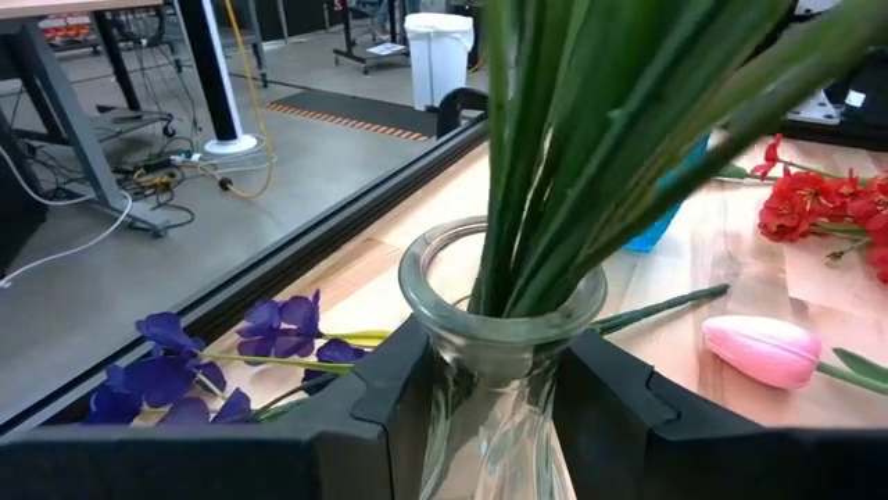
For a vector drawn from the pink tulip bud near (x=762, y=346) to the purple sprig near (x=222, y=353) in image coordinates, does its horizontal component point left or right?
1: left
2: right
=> 1
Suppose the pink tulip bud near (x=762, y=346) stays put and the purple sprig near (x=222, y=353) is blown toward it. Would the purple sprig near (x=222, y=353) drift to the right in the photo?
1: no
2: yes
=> 2
